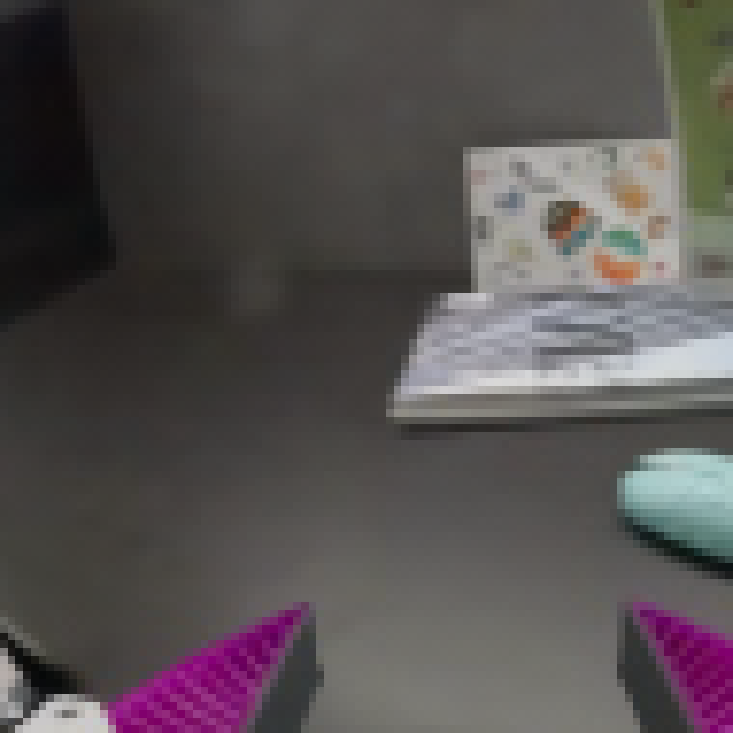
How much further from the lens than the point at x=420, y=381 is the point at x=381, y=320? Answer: About 17.0 cm.
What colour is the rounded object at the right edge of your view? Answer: It is a pale teal colour.
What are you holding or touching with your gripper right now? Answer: My gripper isn't holding anything; its jaws are open and empty.
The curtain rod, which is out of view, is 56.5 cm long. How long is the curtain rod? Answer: The curtain rod is 56.5 cm long.
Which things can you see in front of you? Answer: I can see a flat book-like item with a grey and white cover, a white card with colourful pictures, part of a green upright item, a rounded pale teal object, a dark object at the left and my gripper's jaws on a grey surface.
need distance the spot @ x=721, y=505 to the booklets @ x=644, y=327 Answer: About 26.4 cm.
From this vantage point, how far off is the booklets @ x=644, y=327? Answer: About 53.6 cm.
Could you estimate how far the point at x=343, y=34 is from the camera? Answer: About 71.9 cm.
